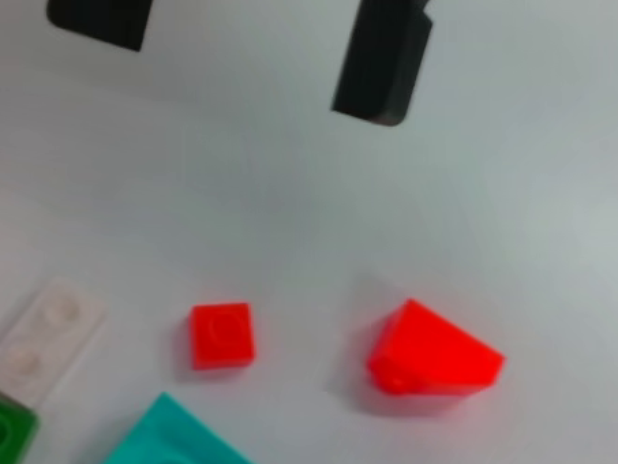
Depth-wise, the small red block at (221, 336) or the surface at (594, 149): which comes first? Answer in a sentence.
Between the small red block at (221, 336) and the surface at (594, 149), the lens is nearest to the small red block at (221, 336).

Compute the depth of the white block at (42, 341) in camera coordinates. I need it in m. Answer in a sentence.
The camera is separated from the white block at (42, 341) by 0.213 metres.

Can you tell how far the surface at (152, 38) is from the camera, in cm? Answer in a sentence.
Looking through the camera, the surface at (152, 38) is about 25.8 centimetres away.

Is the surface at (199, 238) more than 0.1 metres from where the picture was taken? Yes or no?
Yes

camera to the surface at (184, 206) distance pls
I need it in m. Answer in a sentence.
The range from the camera to the surface at (184, 206) is 0.239 metres.

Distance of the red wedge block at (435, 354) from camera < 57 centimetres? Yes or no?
Yes

